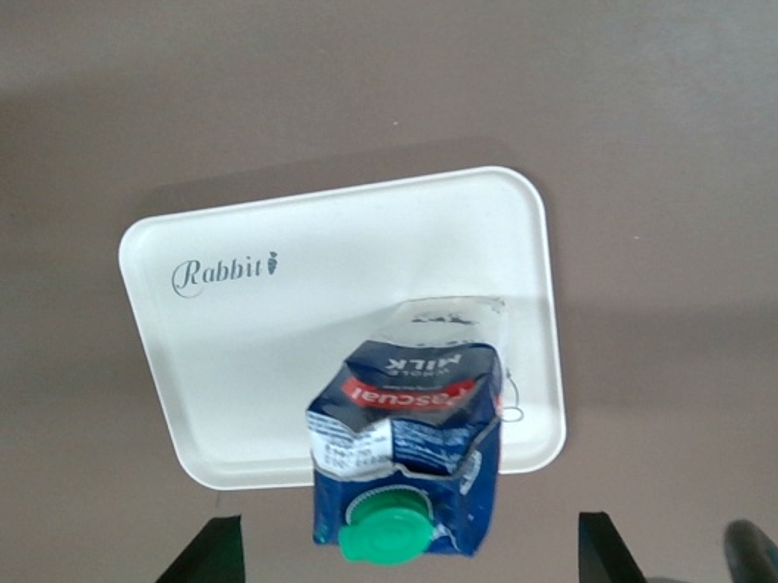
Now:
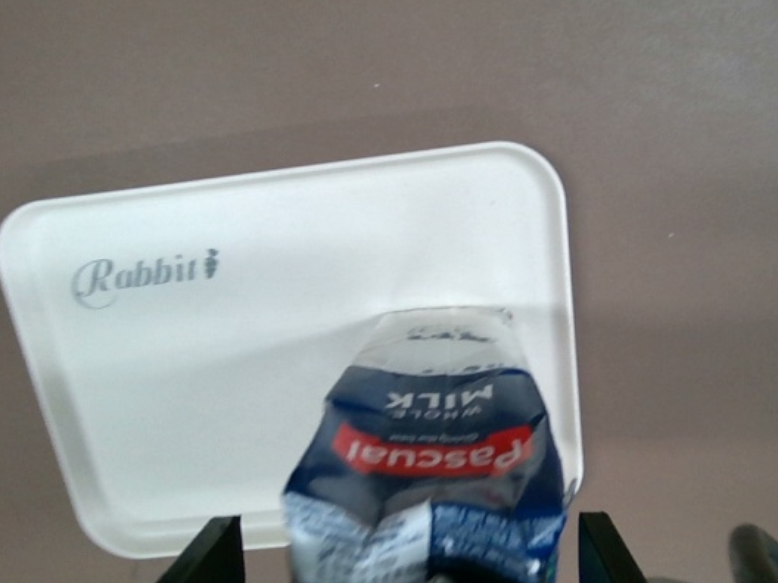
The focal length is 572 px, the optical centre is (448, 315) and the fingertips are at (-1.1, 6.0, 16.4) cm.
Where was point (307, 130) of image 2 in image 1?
[343, 159]
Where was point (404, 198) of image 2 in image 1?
[418, 211]
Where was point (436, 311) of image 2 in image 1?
[444, 300]
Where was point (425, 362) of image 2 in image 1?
[419, 338]
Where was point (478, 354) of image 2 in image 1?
[459, 332]
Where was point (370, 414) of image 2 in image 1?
[373, 372]
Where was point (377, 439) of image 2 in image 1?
[374, 387]
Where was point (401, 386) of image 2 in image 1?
[399, 354]
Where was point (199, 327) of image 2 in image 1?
[264, 312]
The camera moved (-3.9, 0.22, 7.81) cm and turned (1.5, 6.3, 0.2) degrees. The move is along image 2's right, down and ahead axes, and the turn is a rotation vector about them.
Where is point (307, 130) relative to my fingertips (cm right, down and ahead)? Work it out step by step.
Match in image 1: (343, 159)
Lens distortion: small
Corrected for the turn = (343, 159) rotated by (-1.5, -6.3, -0.2) degrees = (277, 172)
Parallax in y = 172 - 130 = 42 px
Pixels from centre = 172 - 315 = -143 px
Depth = (focal length · move down - pixels from centre · move ahead) / parallax = (572 · 0.22 - (-143) · 7.81) / 42 = (125.84 - (-1116.83)) / 42 = 1242.67 / 42 = 29.6 cm
Right of the camera = (x - centre x) · depth / focal length = (307 - 448) · 29.6 / 572 = -7.3 cm
Down from the camera = (y - centre y) · depth / focal length = (130 - 315) · 29.6 / 572 = -9.6 cm
From the fingertips = (right, down, depth) - fingertips = (-7.3, -9.6, 29.6) - (-1.1, 6.0, 16.4) = (-6.2, -15.6, 13.2) cm
Between the fingers? no
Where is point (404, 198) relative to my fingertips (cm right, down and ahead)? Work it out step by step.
Match in image 1: (418, 211)
Lens distortion: small
Corrected for the turn = (418, 211) rotated by (-1.5, -6.3, -0.2) degrees = (354, 225)
Parallax in x = 354 - 404 = -50 px
Pixels from centre = 354 - 448 = -94 px
Depth = (focal length · move right - pixels from centre · move ahead) / parallax = (572 · (-3.9) - (-94) · 7.81) / (-50) = (-2230.8 - (-734.14)) / (-50) = -1496.66 / (-50) = 29.9 cm
Right of the camera = (x - centre x) · depth / focal length = (404 - 448) · 29.9 / 572 = -2.3 cm
Down from the camera = (y - centre y) · depth / focal length = (198 - 315) · 29.9 / 572 = -6.1 cm
From the fingertips = (right, down, depth) - fingertips = (-2.3, -6.1, 29.9) - (-1.1, 6.0, 16.4) = (-1.2, -12.1, 13.5) cm
Between the fingers? no
